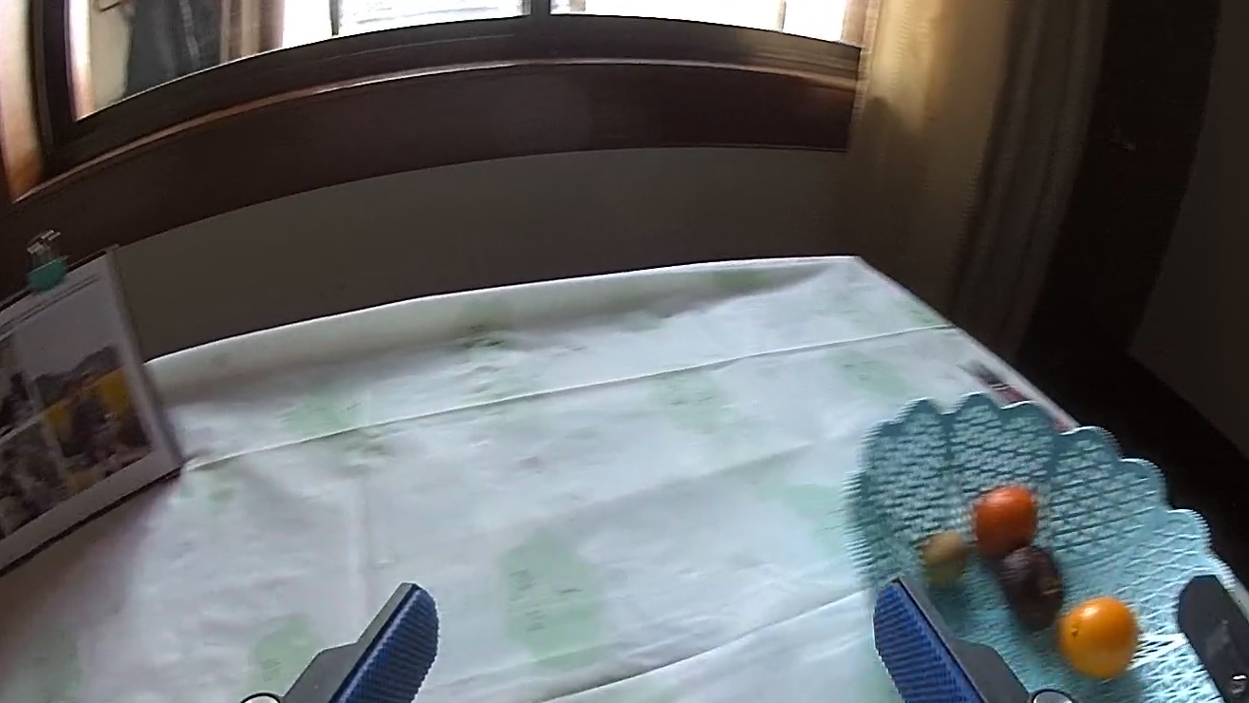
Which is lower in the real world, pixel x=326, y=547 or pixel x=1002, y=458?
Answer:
pixel x=326, y=547
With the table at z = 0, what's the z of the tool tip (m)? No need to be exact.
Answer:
about 0.10m
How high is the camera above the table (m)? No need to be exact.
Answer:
about 0.21m
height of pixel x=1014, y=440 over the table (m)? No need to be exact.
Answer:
about 0.04m
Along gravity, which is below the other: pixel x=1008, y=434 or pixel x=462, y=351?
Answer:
pixel x=462, y=351
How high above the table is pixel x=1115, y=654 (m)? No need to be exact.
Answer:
about 0.03m
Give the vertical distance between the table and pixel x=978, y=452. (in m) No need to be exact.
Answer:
about 0.03m
